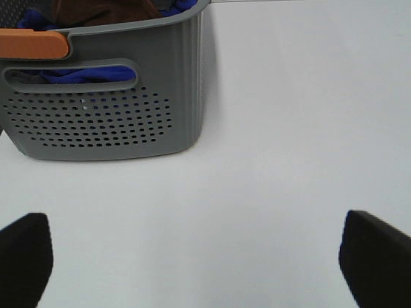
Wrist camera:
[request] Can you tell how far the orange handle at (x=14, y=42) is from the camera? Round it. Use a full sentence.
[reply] The orange handle at (x=14, y=42) is at a depth of 28 cm.
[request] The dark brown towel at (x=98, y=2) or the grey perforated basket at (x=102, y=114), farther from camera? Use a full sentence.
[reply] Of the dark brown towel at (x=98, y=2) and the grey perforated basket at (x=102, y=114), the one with the larger depth is the dark brown towel.
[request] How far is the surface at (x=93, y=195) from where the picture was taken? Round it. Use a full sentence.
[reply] By my estimate, the surface at (x=93, y=195) is 42 cm from the camera.
